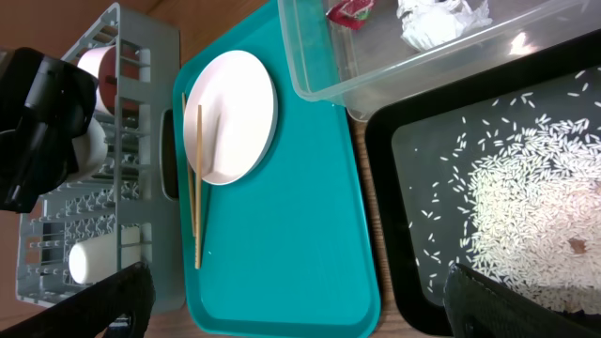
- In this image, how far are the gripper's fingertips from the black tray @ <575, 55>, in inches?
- 9.5 in.
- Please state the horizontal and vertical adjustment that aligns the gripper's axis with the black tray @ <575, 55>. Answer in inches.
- Right by 7.3 in, up by 2.2 in.
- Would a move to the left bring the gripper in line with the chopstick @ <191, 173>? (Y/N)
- Y.
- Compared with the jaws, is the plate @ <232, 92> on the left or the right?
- Left.
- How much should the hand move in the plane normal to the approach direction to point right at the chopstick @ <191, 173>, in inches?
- Left by 6.7 in, down by 5.3 in.
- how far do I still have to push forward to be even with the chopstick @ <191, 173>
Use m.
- 0.359 m.
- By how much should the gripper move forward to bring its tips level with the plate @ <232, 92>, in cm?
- 37.1 cm.
